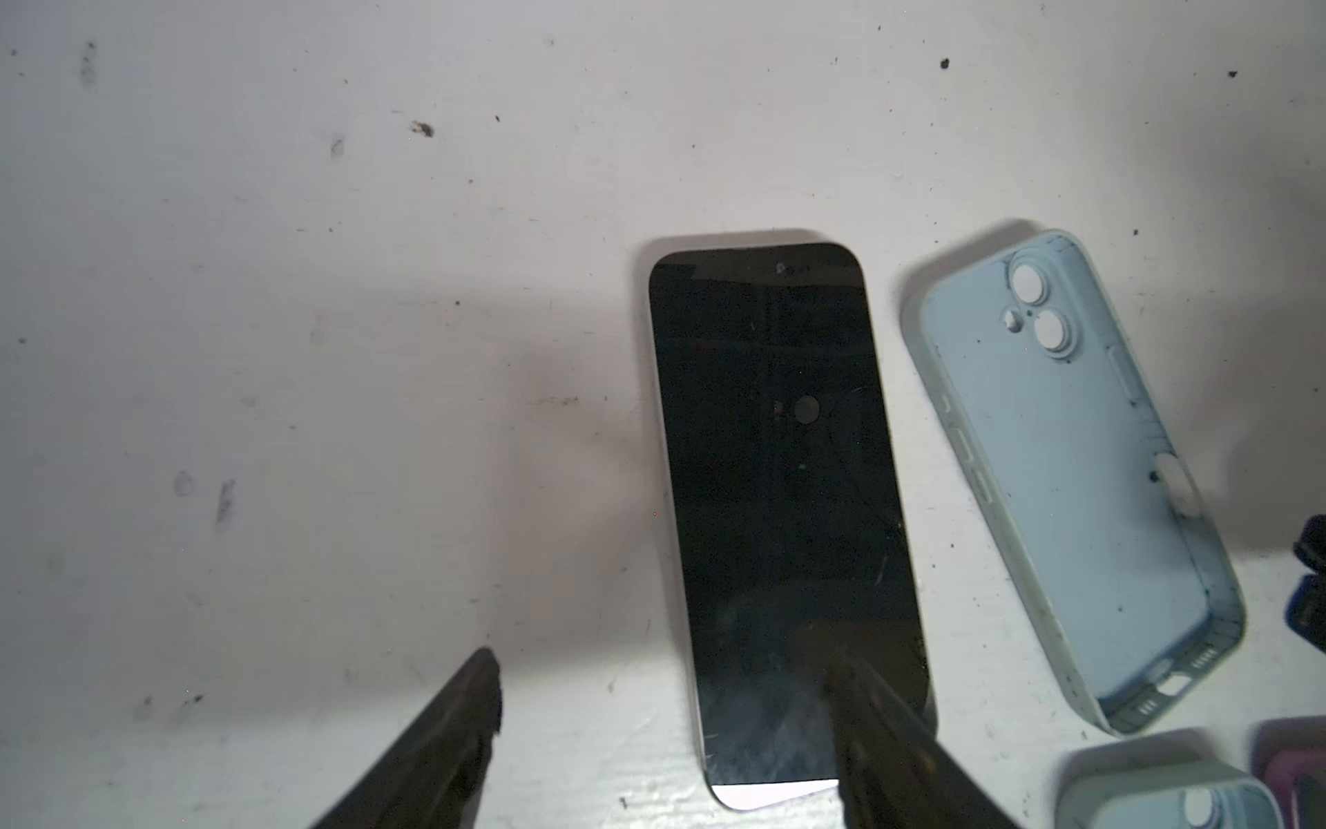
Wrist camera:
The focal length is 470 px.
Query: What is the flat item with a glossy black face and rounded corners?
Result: A phone
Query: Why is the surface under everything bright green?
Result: It isn't green; the surface is a whitish grey with dark specks and smudges.
Query: Could you estimate how far the phone at pixel 782,503 is from the camera? In inches, please. Format: JSON
Result: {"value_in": 5.4}
Query: How wide is the phone at pixel 782,503 from the gripper's point of view? In inches, please. Format: JSON
Result: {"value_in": 2.7}
Query: Kindly provide the distance between the phone at pixel 782,503 and the case at pixel 1069,474. In inches, please. Format: JSON
Result: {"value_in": 4.4}
Query: camera to the case at pixel 1069,474 distance pls
In inches, please. Format: JSON
Result: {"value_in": 6.5}
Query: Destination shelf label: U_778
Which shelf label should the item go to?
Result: It should go to the shelf labelled U_778.
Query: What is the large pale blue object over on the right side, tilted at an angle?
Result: An empty phone case
